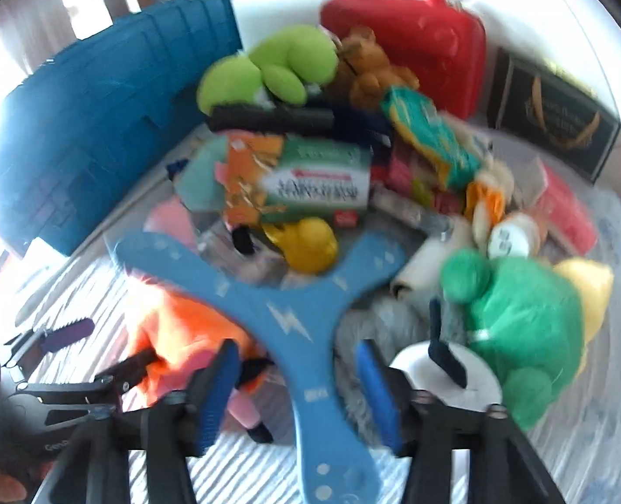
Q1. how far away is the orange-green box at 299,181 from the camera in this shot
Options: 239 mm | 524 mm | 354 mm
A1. 239 mm

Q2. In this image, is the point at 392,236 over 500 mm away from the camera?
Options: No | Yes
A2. No

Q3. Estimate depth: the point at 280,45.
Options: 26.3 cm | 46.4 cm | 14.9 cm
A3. 26.3 cm

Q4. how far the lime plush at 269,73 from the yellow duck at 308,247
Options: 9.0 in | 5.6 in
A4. 9.0 in

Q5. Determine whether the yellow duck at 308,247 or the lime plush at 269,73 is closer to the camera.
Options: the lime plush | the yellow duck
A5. the yellow duck

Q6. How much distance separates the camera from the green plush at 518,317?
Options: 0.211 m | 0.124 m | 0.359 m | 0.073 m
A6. 0.124 m

